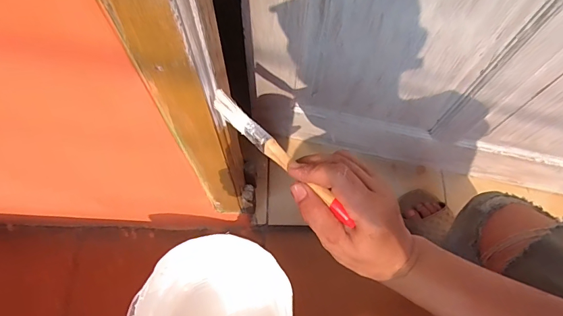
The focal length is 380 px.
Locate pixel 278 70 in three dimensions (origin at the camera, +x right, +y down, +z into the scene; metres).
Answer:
(-0.005, -0.150, 0.657)

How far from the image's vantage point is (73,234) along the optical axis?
0.851 m

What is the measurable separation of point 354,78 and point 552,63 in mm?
278

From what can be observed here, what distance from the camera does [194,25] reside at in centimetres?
26.8

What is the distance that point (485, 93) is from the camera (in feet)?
1.979

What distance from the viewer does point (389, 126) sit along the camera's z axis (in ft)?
2.498

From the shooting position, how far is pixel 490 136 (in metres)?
0.721

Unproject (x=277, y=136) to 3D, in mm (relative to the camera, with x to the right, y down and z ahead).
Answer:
(-10, -51, 881)

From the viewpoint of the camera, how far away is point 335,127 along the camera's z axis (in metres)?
0.802

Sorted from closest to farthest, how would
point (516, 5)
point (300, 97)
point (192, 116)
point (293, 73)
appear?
point (192, 116) < point (516, 5) < point (293, 73) < point (300, 97)

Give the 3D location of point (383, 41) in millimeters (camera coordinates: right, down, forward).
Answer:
(145, -166, 544)

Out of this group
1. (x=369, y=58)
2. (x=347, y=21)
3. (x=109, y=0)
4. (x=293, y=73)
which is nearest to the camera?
(x=109, y=0)

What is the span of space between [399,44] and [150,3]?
0.401 m

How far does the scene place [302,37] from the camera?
0.575 m

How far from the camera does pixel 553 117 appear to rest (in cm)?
61.7

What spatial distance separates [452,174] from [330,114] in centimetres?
34.0

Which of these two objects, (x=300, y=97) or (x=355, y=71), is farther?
(x=300, y=97)

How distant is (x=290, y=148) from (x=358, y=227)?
62.7 centimetres

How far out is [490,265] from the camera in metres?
0.393

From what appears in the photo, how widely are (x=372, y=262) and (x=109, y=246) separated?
2.311 feet

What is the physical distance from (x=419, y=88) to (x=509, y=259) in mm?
323

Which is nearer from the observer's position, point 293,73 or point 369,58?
point 369,58

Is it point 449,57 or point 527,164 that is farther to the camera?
point 527,164
